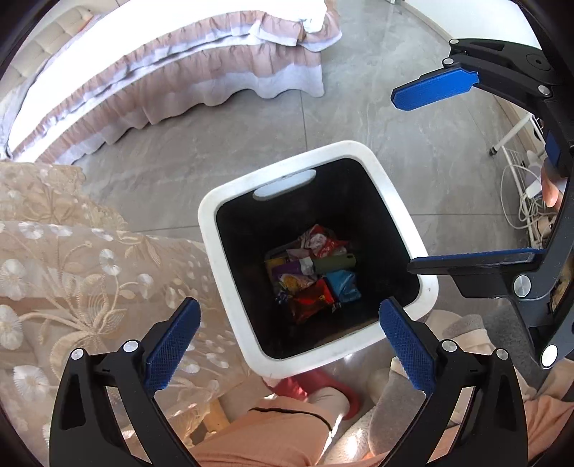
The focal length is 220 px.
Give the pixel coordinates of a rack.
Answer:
[520, 180]

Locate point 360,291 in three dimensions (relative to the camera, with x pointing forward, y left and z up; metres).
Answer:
(0.408, -0.143, -0.099)

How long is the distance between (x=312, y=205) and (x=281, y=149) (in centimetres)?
29.5

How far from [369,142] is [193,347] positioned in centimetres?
61.5

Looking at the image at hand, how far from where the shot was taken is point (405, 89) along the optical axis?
0.094 m

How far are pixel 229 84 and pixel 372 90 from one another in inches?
18.87

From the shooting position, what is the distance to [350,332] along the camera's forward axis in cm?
19.9

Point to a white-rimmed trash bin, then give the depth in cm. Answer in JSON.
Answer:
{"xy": [391, 187], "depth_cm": 20.9}

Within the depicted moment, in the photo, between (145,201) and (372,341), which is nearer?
(372,341)

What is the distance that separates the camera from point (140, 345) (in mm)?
68

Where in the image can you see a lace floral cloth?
[72, 273]

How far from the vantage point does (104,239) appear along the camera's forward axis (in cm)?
14.4

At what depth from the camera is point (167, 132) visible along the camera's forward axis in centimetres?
62.8

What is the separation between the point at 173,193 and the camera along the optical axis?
0.569 metres

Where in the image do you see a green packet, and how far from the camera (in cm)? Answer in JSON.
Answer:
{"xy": [334, 264], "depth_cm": 41.3}

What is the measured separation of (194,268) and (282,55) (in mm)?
548

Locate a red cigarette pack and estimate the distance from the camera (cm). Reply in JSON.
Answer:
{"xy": [312, 300], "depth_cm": 38.9}

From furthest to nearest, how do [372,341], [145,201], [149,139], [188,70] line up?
[149,139], [145,201], [188,70], [372,341]

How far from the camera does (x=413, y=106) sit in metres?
0.103

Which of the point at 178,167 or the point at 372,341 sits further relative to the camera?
the point at 178,167

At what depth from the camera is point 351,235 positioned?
0.406m

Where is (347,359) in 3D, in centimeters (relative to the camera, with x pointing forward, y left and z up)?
(42.5, -13.1, -26.2)
